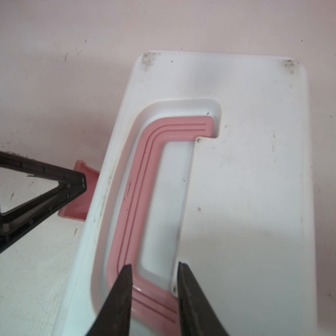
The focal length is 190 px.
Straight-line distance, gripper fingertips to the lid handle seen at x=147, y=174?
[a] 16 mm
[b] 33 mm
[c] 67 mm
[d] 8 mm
c
